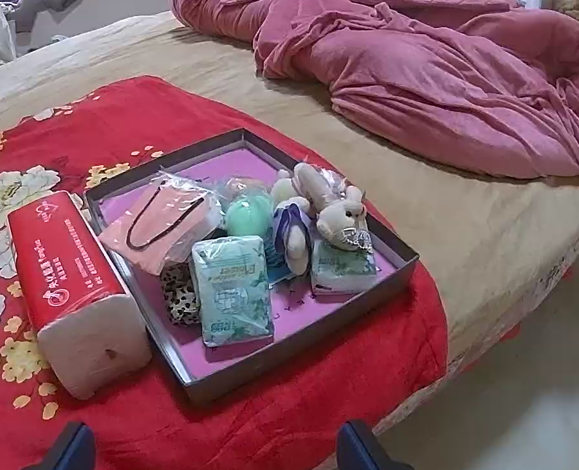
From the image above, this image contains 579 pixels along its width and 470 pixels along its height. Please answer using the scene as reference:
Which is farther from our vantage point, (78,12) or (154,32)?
(78,12)

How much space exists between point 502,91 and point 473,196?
9.45 inches

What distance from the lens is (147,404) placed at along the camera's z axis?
0.254 meters

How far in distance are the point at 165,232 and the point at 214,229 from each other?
0.042 metres

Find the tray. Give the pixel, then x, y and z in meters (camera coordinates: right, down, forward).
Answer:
(406,257), at (0.107, 0.017, 0.348)

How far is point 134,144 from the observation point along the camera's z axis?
1.875 feet

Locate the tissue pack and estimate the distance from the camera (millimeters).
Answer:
[82,296], 237 millimeters

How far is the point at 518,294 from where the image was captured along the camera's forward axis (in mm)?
447

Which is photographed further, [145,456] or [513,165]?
[513,165]

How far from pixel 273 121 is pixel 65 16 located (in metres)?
2.690

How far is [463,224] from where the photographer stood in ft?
1.441

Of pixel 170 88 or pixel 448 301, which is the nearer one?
pixel 448 301

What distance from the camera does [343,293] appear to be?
334 mm

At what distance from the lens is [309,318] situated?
32.1 centimetres

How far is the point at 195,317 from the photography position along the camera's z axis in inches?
11.83

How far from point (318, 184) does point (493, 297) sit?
0.242 m

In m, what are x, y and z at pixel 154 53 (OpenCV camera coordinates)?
(-0.361, -0.552, 1.024)

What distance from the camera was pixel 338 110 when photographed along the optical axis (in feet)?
2.050

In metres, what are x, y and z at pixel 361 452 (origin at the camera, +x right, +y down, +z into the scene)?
(0.022, 0.058, 0.096)
